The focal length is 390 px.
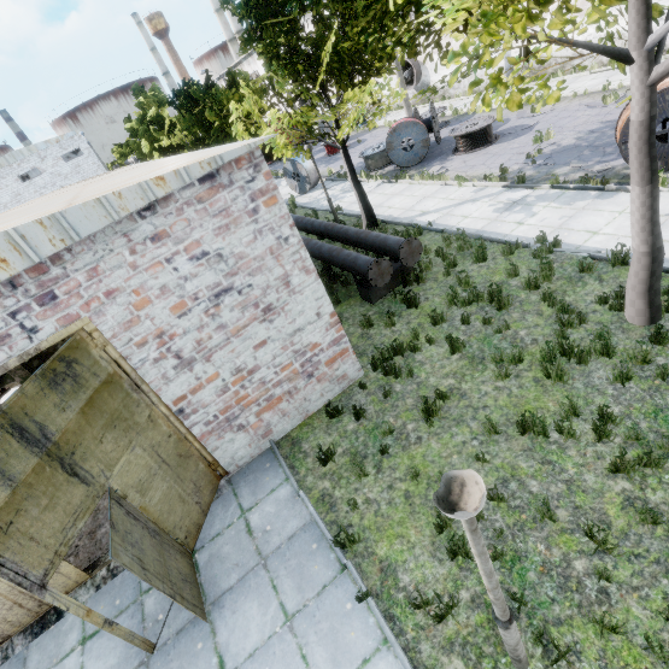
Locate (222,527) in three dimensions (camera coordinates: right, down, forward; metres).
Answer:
(-1.98, 3.39, 6.81)

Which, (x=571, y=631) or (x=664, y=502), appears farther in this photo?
(x=664, y=502)

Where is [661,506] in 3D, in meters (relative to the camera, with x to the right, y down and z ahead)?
(3.91, 2.06, 4.73)

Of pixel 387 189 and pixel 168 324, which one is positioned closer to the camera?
pixel 168 324

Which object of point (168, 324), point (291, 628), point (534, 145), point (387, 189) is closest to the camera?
point (291, 628)

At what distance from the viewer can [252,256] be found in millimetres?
6345

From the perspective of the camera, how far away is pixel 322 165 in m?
27.1

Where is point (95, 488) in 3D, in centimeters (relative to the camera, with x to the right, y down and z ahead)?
(-322, 207, 517)

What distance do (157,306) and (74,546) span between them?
18.1 feet

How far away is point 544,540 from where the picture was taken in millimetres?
4903

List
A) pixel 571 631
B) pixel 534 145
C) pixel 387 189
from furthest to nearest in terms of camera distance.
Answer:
pixel 387 189, pixel 534 145, pixel 571 631

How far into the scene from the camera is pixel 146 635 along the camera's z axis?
583cm

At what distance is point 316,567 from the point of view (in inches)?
224

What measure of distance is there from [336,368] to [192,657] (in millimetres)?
5042

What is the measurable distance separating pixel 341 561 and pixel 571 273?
749 cm

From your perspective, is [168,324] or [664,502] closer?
[664,502]

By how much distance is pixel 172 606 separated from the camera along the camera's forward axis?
6.02m

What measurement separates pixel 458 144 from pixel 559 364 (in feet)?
47.7

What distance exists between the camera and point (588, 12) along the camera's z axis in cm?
539

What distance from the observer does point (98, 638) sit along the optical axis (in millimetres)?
6081

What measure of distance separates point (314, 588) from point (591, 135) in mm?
16490

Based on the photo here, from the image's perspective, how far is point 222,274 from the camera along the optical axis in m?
6.20

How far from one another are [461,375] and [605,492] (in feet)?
9.54
